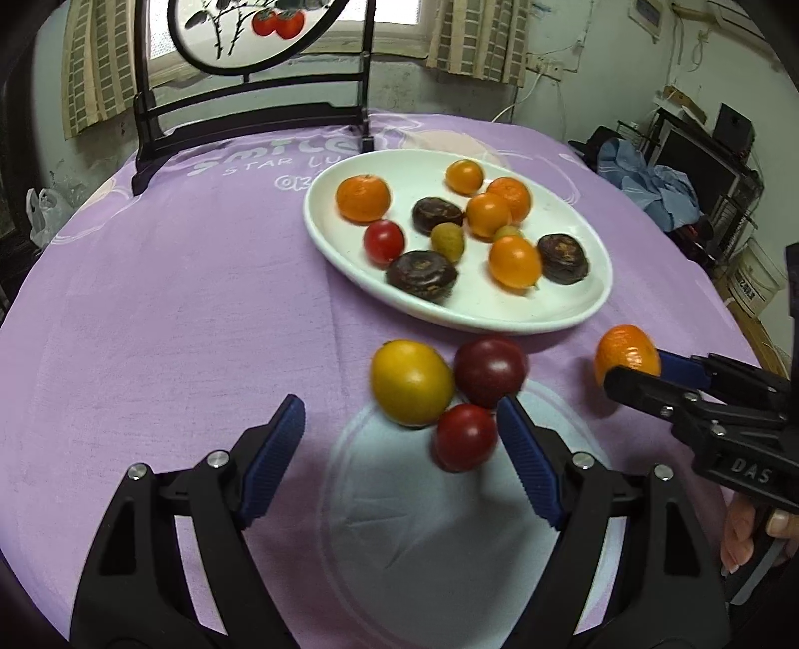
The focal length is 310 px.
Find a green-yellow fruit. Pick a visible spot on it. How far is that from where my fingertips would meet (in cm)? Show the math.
Where the fingertips would meet: at (398, 397), depth ≈ 13.1 cm
Green-yellow fruit: at (448, 239), depth ≈ 20.1 cm
Forward = object depth − fingertip depth = 20.1 − 13.1 = 7.0 cm
Right of the fingertips ≈ 3.3 cm
Down from the fingertips ≈ -8.7 cm
Total distance = √(forward² + right² + down²) = √(7.0² + 3.3² + (-8.7)²) = 11.6 cm
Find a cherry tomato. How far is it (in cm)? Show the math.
Pixel: (384, 237)
Edges: (366, 254), (400, 227)
Size in the image = √((400 − 366)² + (254 − 227)²) = 43 px
Physical size ≈ 2.8 cm
Depth = focal length × physical size ÷ size in the image = 310 × 2.8 ÷ 43 = 20.2 cm
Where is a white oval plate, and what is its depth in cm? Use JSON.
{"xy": [478, 305], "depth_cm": 19.2}
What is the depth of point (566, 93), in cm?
87.6
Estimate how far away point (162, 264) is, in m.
0.191
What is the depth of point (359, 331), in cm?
17.4
